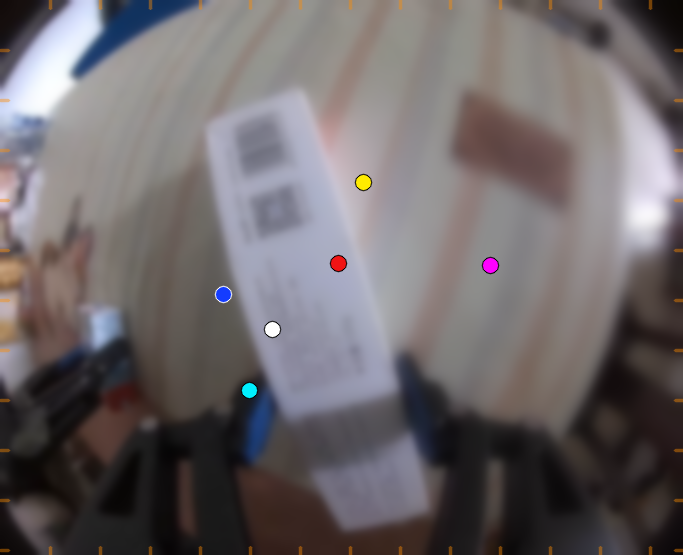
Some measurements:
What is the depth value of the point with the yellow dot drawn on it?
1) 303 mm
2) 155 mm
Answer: 2
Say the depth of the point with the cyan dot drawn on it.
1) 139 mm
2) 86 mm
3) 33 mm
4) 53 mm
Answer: 2
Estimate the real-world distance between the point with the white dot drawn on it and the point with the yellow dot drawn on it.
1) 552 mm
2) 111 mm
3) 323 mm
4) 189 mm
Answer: 2
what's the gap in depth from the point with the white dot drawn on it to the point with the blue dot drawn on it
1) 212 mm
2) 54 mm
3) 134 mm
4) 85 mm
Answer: 4
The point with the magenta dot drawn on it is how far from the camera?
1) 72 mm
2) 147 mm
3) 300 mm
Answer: 2
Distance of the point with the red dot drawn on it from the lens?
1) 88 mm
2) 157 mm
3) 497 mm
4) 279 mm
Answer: 1
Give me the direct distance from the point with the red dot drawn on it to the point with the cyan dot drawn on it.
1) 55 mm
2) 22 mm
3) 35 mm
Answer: 1
